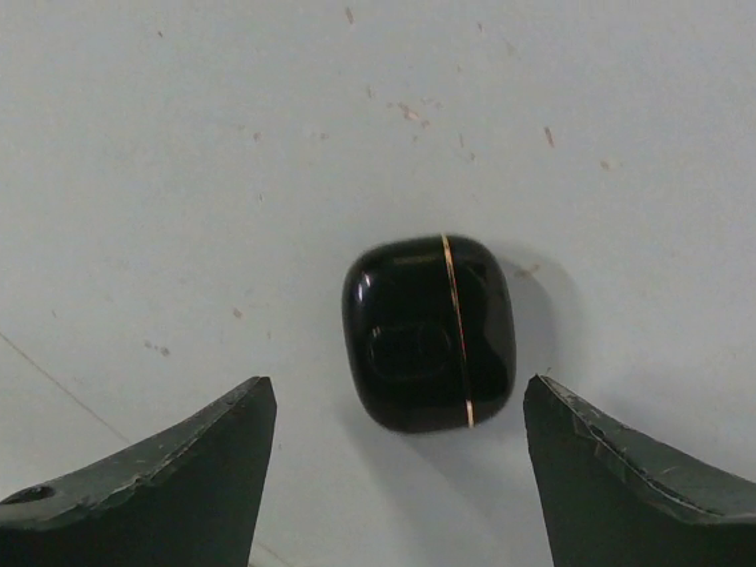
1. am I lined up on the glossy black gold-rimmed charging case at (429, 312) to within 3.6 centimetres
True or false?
True.
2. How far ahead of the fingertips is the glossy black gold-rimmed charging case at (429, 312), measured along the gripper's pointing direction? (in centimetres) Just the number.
1.1
